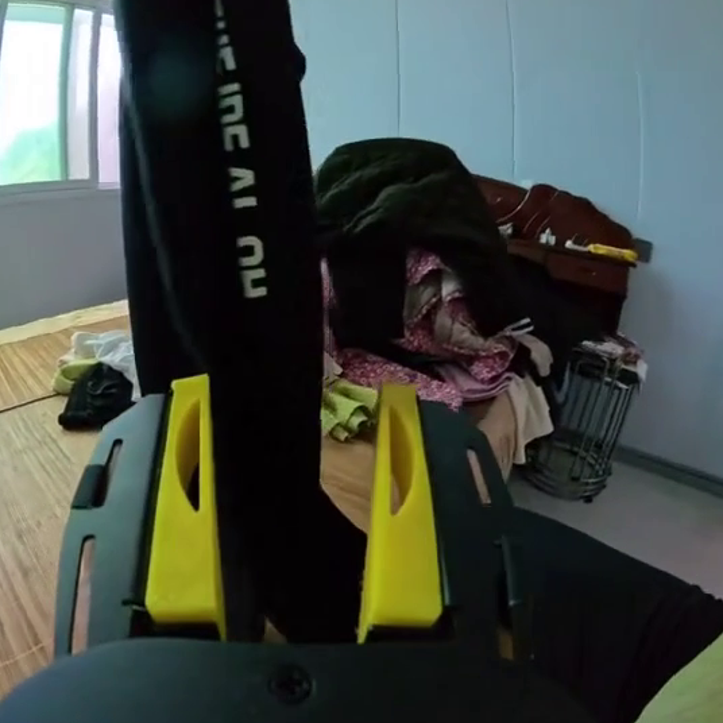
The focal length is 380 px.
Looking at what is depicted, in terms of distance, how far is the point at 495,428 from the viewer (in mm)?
756

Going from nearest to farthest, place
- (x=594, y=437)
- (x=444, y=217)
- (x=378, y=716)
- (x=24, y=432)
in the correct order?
(x=378, y=716)
(x=24, y=432)
(x=444, y=217)
(x=594, y=437)

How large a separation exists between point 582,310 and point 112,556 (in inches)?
59.14

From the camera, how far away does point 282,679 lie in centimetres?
4.3

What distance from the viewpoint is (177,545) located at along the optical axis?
0.06 metres

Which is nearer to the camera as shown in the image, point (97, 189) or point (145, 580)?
point (145, 580)

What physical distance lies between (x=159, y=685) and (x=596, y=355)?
1424mm

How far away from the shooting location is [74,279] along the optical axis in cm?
190.4

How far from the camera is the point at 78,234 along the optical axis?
188.0cm

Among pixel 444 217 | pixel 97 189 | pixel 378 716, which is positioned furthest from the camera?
pixel 97 189

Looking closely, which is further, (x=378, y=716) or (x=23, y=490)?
(x=23, y=490)

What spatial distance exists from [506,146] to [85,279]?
247.5 cm

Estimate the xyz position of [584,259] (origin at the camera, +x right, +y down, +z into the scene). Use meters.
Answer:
(0.882, -0.399, 1.351)

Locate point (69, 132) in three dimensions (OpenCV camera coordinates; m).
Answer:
(-1.775, -1.533, 1.703)

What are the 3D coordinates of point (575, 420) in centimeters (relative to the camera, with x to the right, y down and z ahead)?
(82.6, 20.7, 134.4)

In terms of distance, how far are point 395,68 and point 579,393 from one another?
1674 millimetres

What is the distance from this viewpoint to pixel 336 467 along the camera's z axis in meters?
0.52

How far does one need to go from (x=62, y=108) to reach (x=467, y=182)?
2.52 metres

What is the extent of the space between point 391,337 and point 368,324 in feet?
0.19

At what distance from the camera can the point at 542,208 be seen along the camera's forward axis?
146.6cm

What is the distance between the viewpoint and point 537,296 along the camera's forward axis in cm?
98.3

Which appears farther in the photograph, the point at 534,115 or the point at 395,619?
the point at 534,115

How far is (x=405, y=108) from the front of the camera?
1.65 meters
